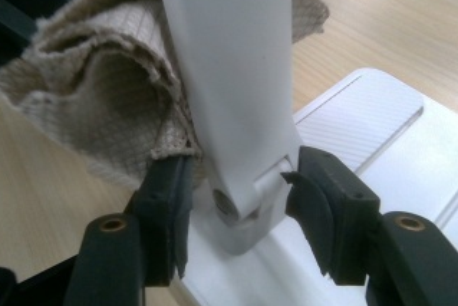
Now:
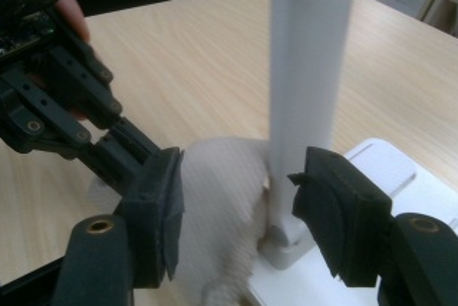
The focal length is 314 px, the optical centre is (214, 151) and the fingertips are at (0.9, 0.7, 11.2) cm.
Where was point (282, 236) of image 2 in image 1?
[229, 205]
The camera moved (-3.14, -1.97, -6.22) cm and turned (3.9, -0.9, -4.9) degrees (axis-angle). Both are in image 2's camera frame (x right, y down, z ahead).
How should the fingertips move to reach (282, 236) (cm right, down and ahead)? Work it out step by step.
Match in image 1: (229, 205)
Lens distortion: small
Without the rotation = (229, 205) rotated by (-3.9, 0.9, 4.9) degrees = (229, 229)
Parallax in x = 229 − 282 = -53 px
Pixels from centre = 229 − 214 = 15 px
Depth = (focal length × move right − pixels from centre × move ahead) ÷ parallax = (314 × (-3.14) − 15 × (-6.22)) ÷ (-53) = (-985.96 − (-93.3)) ÷ (-53) = -892.66 ÷ (-53) = 16.8 cm
Right of the camera = (x − centre x) × depth ÷ focal length = (282 − 214) × 16.8 ÷ 314 = 3.6 cm
Down from the camera = (y − centre y) × depth ÷ focal length = (236 − 151) × 16.8 ÷ 314 = 4.5 cm
From the fingertips = (right, down, depth) − fingertips = (3.6, 4.5, 16.8) − (0.9, 0.7, 11.2) = (2.7, 3.8, 5.6) cm
Between the fingers? no
